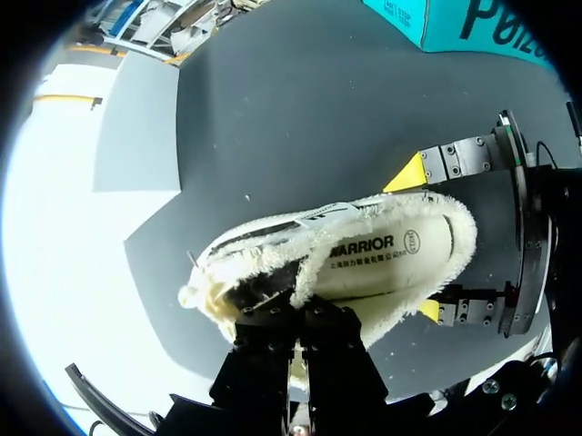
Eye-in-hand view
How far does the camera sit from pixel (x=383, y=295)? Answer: From the viewpoint of this photo, pixel (x=383, y=295) is 124 mm away.
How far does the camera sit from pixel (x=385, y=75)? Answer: From the viewpoint of this photo, pixel (x=385, y=75) is 128 mm away.
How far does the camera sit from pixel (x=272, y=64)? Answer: From the viewpoint of this photo, pixel (x=272, y=64) is 171 mm away.
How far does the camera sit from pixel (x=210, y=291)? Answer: From the viewpoint of this photo, pixel (x=210, y=291) is 110 mm away.
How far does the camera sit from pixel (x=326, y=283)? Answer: From the viewpoint of this photo, pixel (x=326, y=283) is 150 mm away.
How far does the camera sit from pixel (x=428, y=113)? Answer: From the viewpoint of this photo, pixel (x=428, y=113) is 120 mm away.
